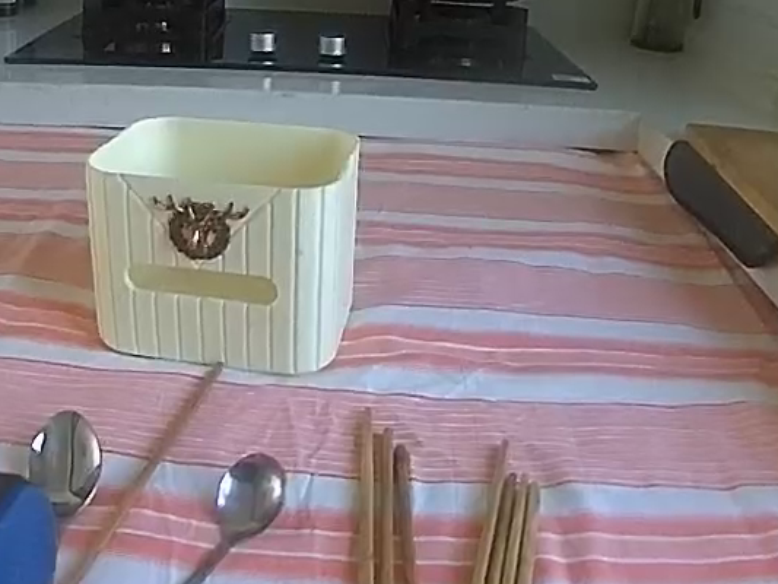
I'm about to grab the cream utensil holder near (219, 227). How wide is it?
16.4 cm

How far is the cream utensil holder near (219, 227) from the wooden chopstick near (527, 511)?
23.6 cm

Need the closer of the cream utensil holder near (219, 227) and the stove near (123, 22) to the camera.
The cream utensil holder

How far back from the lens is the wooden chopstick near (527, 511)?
43.9 cm

